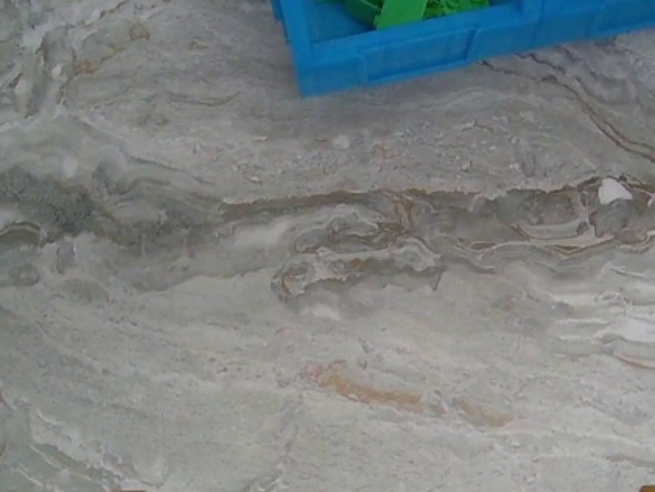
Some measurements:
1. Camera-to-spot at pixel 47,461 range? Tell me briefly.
Approximately 35.2 centimetres.
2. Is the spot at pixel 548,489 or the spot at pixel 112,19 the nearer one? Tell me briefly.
That would be the spot at pixel 548,489.
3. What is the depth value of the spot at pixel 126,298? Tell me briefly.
Roughly 38.3 centimetres from the viewpoint.
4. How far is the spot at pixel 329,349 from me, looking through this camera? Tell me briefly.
36.2 centimetres or so.
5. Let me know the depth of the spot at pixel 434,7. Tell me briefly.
It's 41.5 centimetres away.
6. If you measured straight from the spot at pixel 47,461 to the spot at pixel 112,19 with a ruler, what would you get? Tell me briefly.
Somewhere around 30.1 centimetres.
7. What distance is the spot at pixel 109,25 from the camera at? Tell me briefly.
About 45.5 centimetres from the camera.
